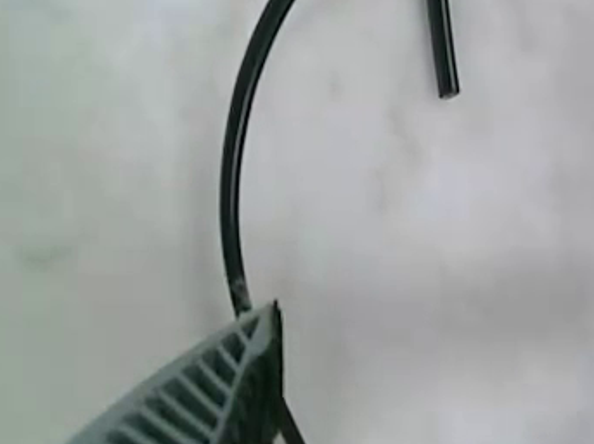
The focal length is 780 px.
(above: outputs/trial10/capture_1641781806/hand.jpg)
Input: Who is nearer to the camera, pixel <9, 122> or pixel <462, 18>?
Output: Pixel <462, 18>.
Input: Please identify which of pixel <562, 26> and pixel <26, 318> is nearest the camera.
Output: Pixel <562, 26>.
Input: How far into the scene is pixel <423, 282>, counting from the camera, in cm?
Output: Roughly 14.7 cm.
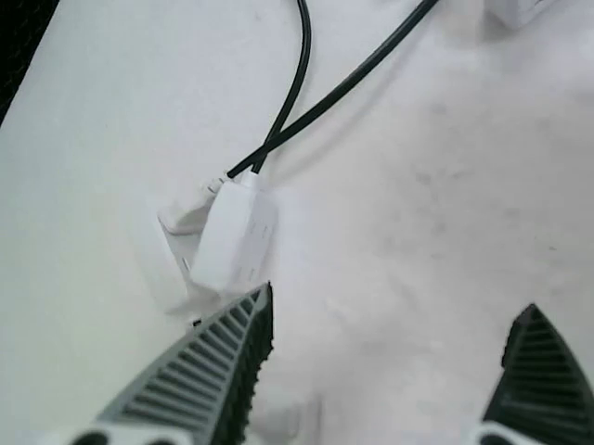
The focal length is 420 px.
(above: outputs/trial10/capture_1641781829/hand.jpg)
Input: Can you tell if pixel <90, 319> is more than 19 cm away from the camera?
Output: Yes.
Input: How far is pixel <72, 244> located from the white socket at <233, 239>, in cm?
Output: Roughly 13.3 cm.
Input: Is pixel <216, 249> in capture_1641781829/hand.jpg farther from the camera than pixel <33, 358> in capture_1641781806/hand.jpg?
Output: Yes.
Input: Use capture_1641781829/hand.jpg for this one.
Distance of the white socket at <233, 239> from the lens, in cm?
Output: Roughly 19.8 cm.
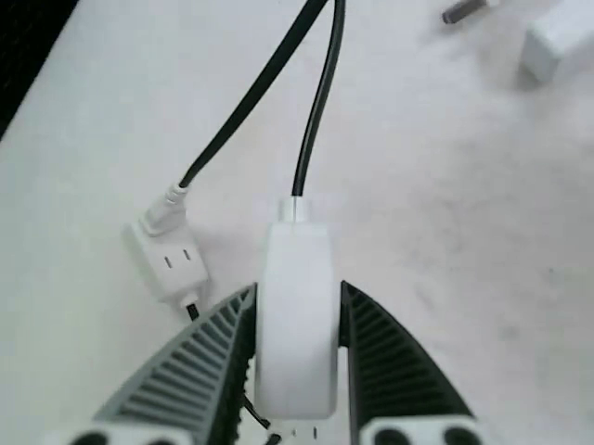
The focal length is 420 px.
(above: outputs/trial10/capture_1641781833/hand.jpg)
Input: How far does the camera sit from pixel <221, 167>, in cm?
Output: Roughly 24.5 cm.
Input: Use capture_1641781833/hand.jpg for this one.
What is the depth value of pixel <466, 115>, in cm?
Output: Roughly 20.3 cm.
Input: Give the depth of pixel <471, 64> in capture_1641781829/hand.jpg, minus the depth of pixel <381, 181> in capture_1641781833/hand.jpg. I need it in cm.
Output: -4.3 cm.
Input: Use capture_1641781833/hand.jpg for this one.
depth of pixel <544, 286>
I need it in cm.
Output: Roughly 20.0 cm.
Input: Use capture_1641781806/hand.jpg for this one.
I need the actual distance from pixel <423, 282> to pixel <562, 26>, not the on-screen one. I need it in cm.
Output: Roughly 5.4 cm.
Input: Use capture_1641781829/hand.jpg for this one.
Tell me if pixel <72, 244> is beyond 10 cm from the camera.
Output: Yes.
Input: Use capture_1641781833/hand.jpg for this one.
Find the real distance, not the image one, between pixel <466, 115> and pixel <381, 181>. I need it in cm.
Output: Roughly 5.0 cm.
